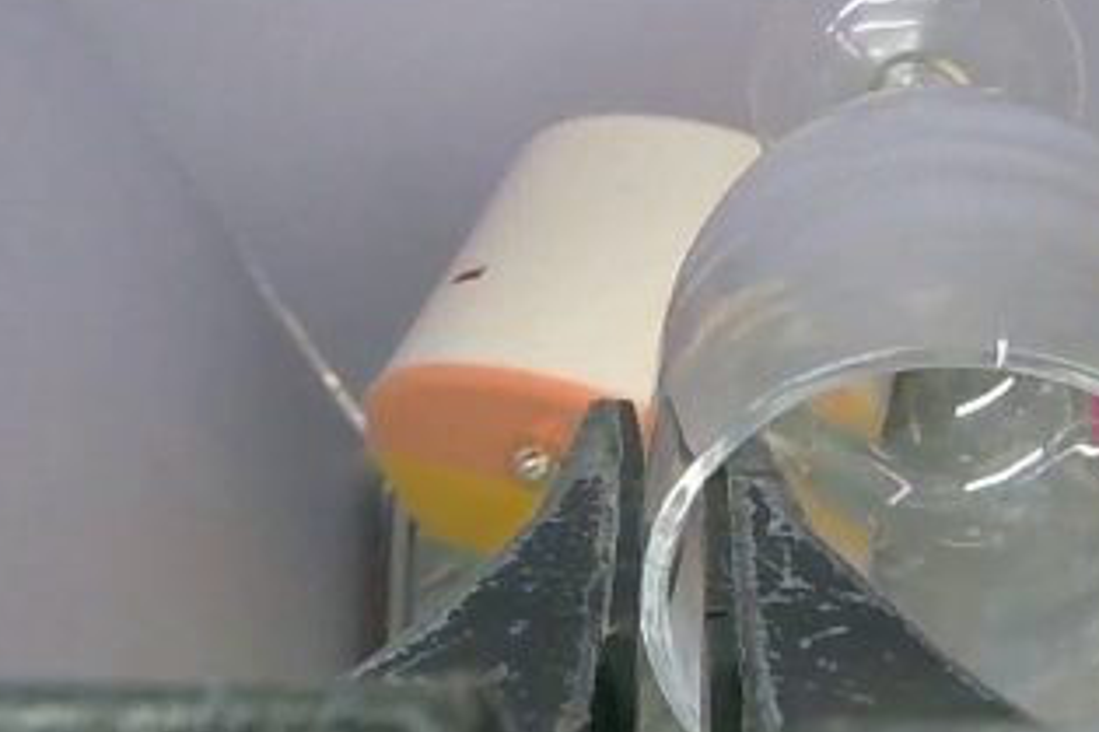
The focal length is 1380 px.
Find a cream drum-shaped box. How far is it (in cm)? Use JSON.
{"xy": [540, 327], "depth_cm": 59.5}
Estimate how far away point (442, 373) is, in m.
0.60
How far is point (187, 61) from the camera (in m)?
0.70
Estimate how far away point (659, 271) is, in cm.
60.9
